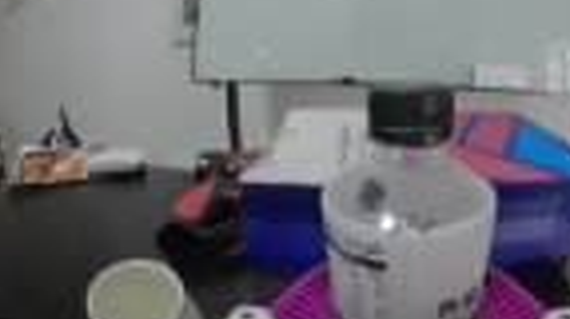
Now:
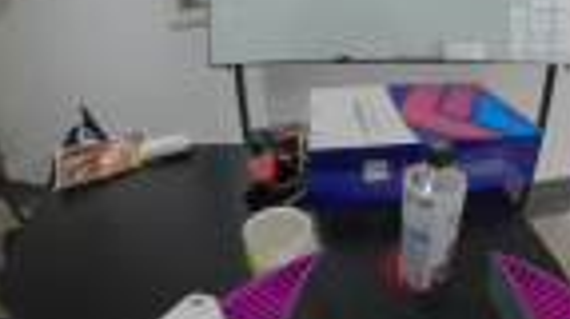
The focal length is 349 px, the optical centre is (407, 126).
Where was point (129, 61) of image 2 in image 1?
[130, 77]
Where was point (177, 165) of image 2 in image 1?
[124, 184]
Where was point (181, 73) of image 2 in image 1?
[181, 96]
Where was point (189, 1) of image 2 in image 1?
[193, 17]
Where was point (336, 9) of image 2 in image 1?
[342, 21]
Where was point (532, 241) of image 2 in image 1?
out of view
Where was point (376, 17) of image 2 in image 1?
[390, 33]
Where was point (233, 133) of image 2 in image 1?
hidden
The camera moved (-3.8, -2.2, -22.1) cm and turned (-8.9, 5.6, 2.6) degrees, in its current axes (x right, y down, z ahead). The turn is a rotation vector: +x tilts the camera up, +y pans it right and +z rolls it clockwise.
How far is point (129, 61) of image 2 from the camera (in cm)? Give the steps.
Match in image 1: (130, 77)
Lens distortion: too large to triangulate
Depth ≈ 121.1 cm
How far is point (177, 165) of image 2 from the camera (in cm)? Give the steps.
Match in image 1: (124, 184)
Lens distortion: too large to triangulate
Depth ≈ 61.1 cm
